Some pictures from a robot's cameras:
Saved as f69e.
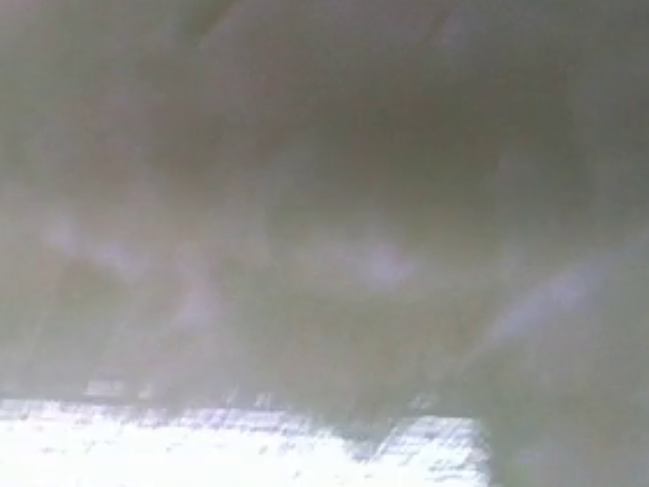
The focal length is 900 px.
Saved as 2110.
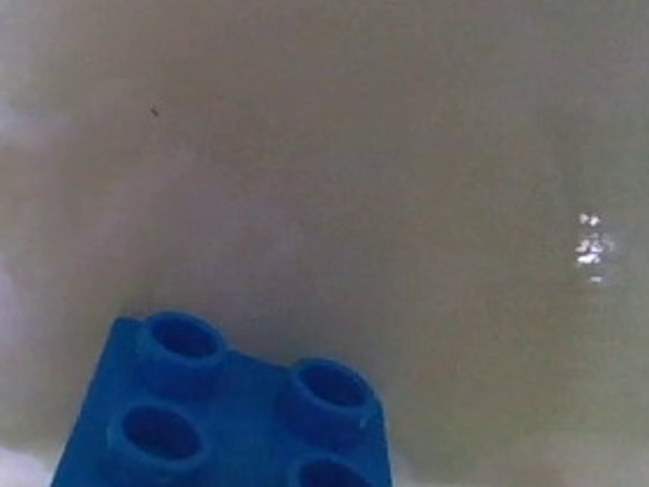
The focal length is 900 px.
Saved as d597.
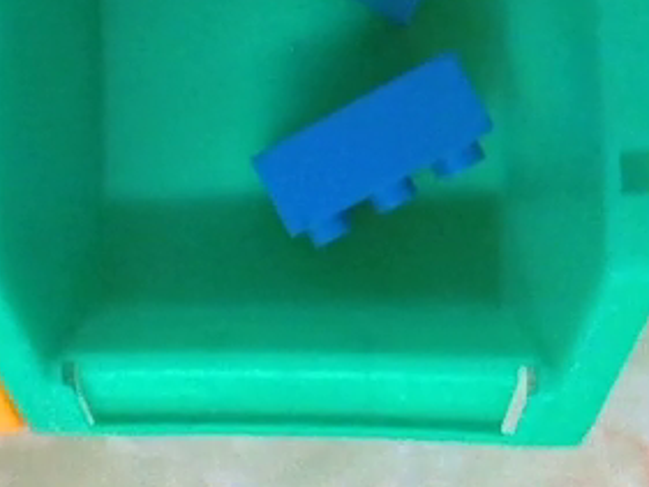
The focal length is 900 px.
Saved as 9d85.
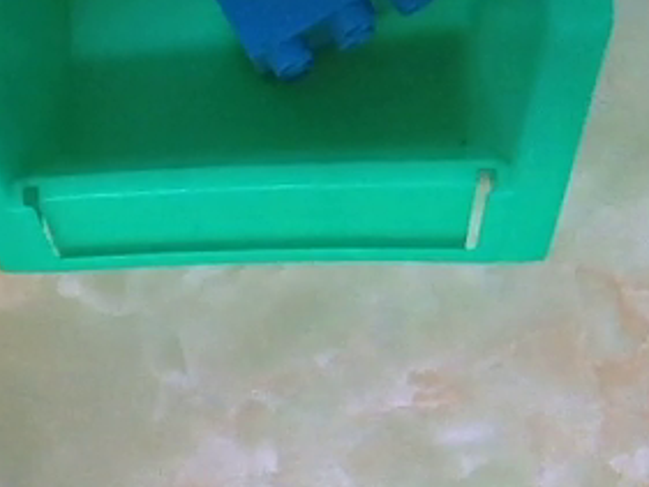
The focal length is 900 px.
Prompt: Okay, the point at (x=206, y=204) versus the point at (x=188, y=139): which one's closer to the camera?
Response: point at (x=206, y=204)

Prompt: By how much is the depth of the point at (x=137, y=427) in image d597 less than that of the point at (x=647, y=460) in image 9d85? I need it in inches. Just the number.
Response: 1.2

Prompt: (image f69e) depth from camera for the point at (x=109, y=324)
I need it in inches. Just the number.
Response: 6.9

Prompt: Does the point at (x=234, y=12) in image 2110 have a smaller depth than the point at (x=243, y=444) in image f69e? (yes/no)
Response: yes

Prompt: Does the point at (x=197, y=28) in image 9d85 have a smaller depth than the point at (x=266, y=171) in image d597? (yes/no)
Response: no

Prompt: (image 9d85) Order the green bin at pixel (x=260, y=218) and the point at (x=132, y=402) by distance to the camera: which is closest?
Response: green bin at pixel (x=260, y=218)

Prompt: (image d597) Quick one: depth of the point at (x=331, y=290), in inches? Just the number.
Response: 8.9

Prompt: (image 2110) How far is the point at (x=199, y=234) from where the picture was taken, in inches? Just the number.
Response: 3.8

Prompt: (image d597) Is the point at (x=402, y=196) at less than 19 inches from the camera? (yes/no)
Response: yes

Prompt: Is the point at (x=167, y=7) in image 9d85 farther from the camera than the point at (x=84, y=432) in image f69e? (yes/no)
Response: yes

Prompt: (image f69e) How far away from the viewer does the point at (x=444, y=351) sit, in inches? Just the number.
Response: 6.9

